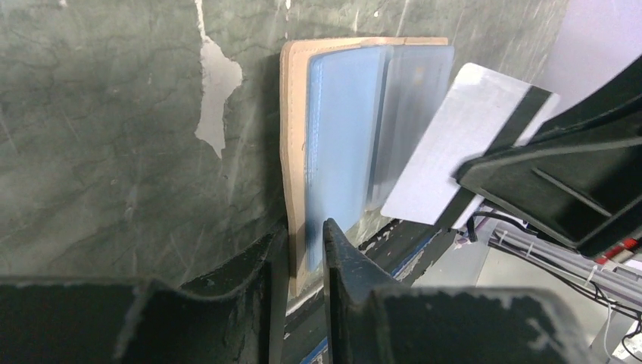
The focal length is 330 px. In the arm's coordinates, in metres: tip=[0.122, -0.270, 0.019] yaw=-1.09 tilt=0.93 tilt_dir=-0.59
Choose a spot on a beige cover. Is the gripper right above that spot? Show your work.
Beige cover: at (300, 49)
Going straight down, the gripper lands at: (306, 222)
Offset right in the image: about -0.005 m
Offset up in the image: about 0.074 m
Image right, in the arm's axes = (cos(yaw), sin(yaw)) = (cos(-1.09), sin(-1.09)) = (0.462, -0.887)
Image up, in the arm's axes = (-sin(yaw), cos(yaw)) = (0.887, 0.462)
Move = offset right * image right + offset up * image up = -0.005 * (0.462, -0.887) + 0.074 * (0.887, 0.462) = (0.063, 0.039) m
New position = tip + move = (0.122, -0.270) + (0.063, 0.039) = (0.185, -0.231) m
Distance to move = sqrt(0.063^2 + 0.039^2) = 0.074 m
Lined up (within 0.02 m)? 0.074 >= 0.02, so no
